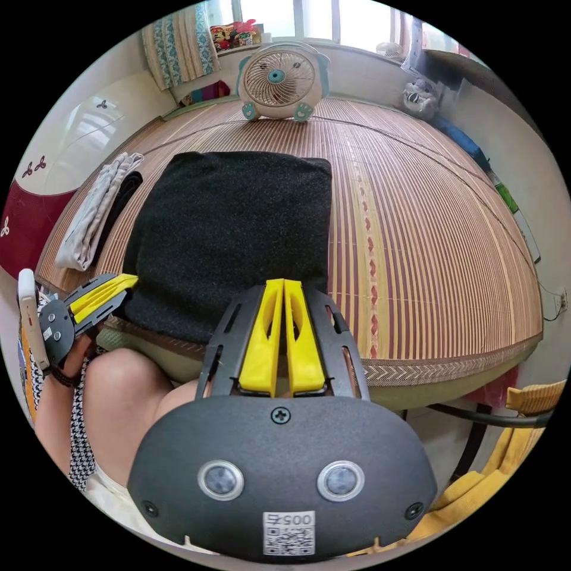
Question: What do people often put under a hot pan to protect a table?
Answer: A trivet

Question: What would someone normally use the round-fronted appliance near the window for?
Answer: It's a fan, normally used to blow air and keep people cool.

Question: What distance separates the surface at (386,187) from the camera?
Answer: 29 centimeters.

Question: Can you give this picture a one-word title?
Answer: Folding

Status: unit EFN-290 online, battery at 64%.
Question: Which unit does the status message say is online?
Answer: The unit that's online is EFN-290.

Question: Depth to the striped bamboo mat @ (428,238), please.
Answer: 24 centimeters.

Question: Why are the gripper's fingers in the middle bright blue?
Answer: They aren't blue; the gripper's fingers are yellow.

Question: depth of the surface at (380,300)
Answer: 22 centimeters.

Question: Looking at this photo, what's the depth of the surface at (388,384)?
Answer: 18 centimeters.

